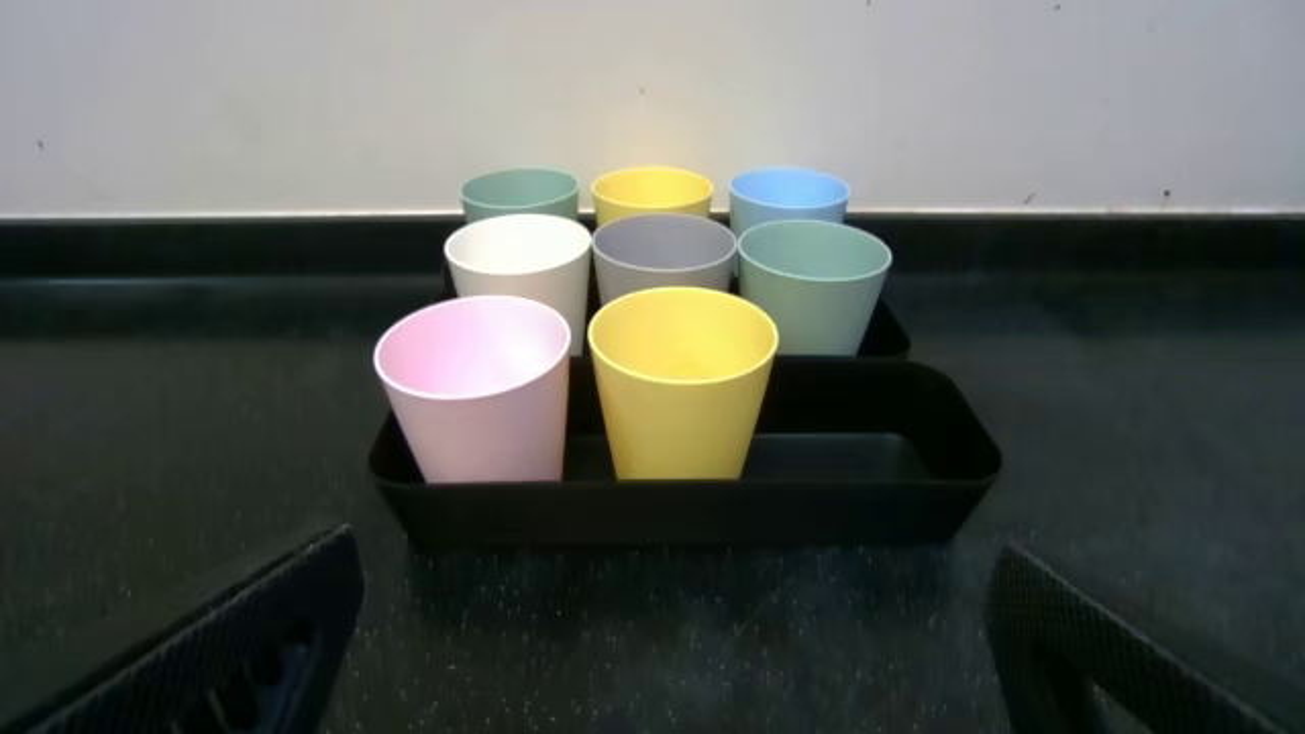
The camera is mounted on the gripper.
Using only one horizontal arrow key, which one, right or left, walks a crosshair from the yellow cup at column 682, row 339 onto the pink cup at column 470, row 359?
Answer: Left.
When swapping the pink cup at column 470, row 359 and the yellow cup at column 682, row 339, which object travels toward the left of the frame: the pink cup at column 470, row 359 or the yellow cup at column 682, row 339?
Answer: The yellow cup.
